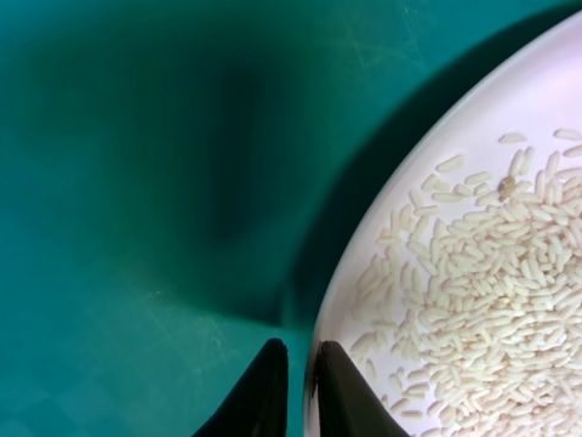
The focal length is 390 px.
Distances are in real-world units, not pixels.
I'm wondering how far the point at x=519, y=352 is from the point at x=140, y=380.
4.1 inches.
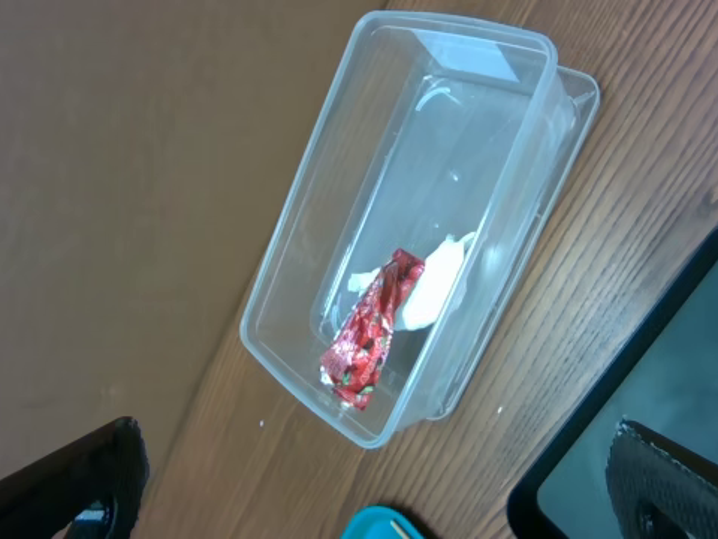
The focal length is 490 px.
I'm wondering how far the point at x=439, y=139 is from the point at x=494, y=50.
4.5 inches.
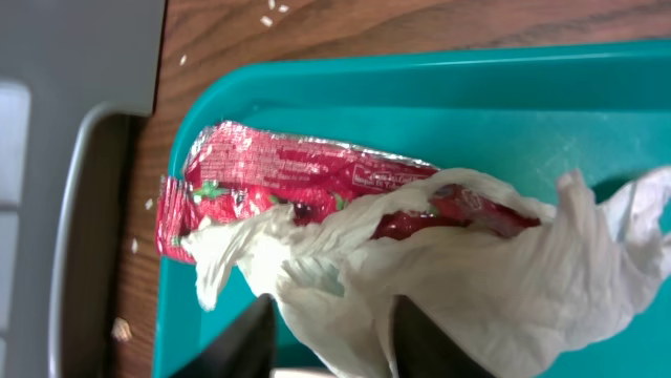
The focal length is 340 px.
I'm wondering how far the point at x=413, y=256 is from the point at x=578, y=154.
2.8 inches.
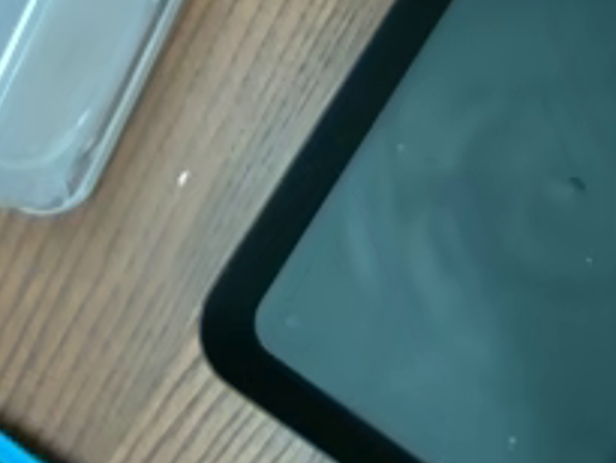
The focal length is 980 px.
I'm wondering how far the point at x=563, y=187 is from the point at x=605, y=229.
0.9 inches.
